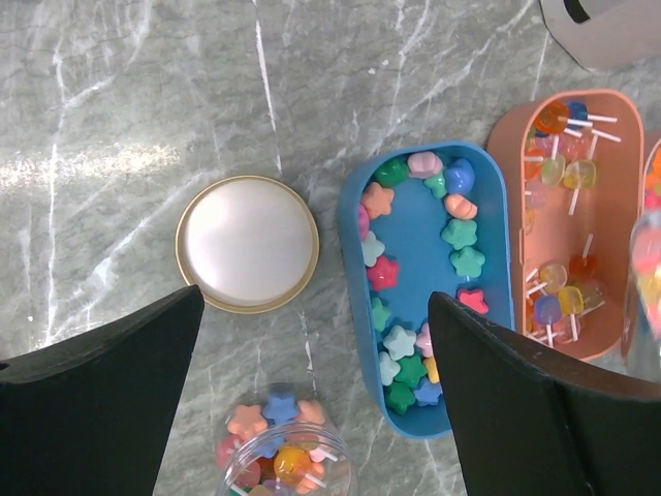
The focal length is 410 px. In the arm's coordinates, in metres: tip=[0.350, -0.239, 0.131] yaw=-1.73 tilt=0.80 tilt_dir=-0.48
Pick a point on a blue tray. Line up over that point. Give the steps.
Blue tray: pixel (409, 231)
Going straight down, the gripper lands at: (266, 256)
Offset right in the picture ≈ 0.097 m
Offset up in the picture ≈ 0.014 m
Picture right, in the arm's axes = (cos(yaw), sin(yaw)) = (cos(-1.73), sin(-1.73)) = (-0.159, -0.987)
Picture up, in the arm's axes = (-sin(yaw), cos(yaw)) = (0.987, -0.159)
Move = offset right * picture right + offset up * picture up = 0.097 * (-0.159, -0.987) + 0.014 * (0.987, -0.159) = (-0.002, -0.098) m
Goal = tip + move = (0.350, -0.239) + (-0.002, -0.098) = (0.348, -0.337) m
Distance to move = sqrt((-0.002)^2 + (-0.098)^2) = 0.098 m
Lined up before the move (within 0.02 m)? 0.098 >= 0.02, so no
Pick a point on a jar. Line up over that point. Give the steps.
Jar: pixel (281, 429)
Going straight down, the gripper lands at: (266, 256)
Offset right in the picture ≈ 0.000 m
Offset up in the picture ≈ -0.092 m
Picture right, in the arm's axes = (cos(yaw), sin(yaw)) = (cos(-1.73), sin(-1.73)) = (-0.159, -0.987)
Picture up, in the arm's axes = (-sin(yaw), cos(yaw)) = (0.987, -0.159)
Move = offset right * picture right + offset up * picture up = 0.000 * (-0.159, -0.987) + (-0.092) * (0.987, -0.159) = (-0.091, 0.015) m
Goal = tip + move = (0.350, -0.239) + (-0.091, 0.015) = (0.259, -0.224) m
Distance to move = sqrt((-0.091)^2 + 0.015^2) = 0.092 m
Lined up before the move (within 0.02 m)? 0.092 >= 0.02, so no
